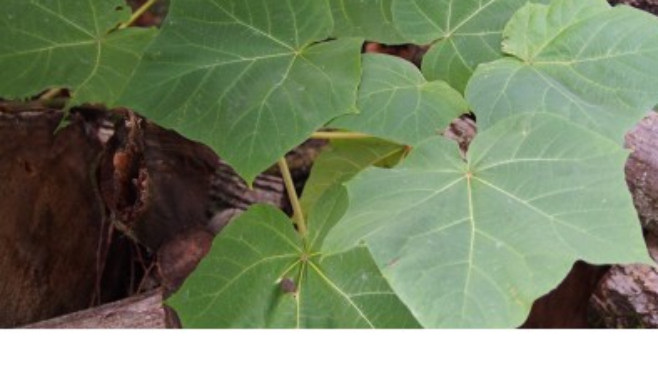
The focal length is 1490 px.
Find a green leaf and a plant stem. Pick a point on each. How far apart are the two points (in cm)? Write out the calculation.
Green leaf: at (491, 221), depth ≈ 102.8 cm
Plant stem: at (293, 197), depth ≈ 122.9 cm
Offset in the image plane ≈ 14.6 cm
Depth offset = 122.9 - 102.8 = 20.1 cm
Distance = √(offset in the image plane² + depth offset²) = √(14.6² + 20.1²) = 24.8 cm
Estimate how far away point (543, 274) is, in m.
0.99
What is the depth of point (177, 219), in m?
1.36
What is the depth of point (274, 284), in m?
1.17
